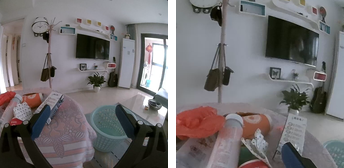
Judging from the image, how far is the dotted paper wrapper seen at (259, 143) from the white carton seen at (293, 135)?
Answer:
0.10m
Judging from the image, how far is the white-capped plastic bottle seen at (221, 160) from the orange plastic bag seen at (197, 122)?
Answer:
0.08m
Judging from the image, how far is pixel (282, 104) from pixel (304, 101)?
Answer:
0.38m
